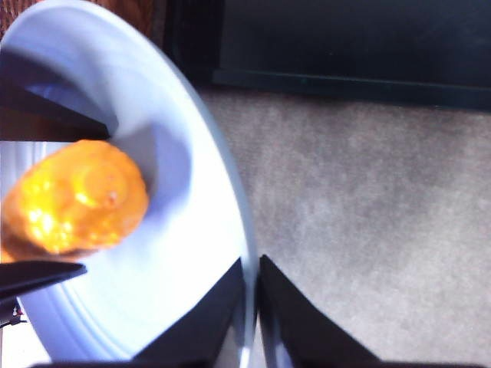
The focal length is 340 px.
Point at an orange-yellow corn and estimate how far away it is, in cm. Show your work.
Location: (77, 199)
Endpoints: (43, 160), (113, 244)
Apparent span = √((113 − 43)² + (244 − 160)²) = 109 px
Actual span ≈ 4.0 cm
Distance from the camera = focal length × actual span ÷ apparent span = 340 × 4.0 ÷ 109 = 12.5 cm
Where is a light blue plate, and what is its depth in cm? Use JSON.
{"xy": [192, 254], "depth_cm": 14.3}
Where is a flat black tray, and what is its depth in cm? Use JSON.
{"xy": [345, 46], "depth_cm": 18.6}
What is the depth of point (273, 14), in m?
0.212
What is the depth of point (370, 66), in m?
0.179
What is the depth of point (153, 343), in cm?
7.1
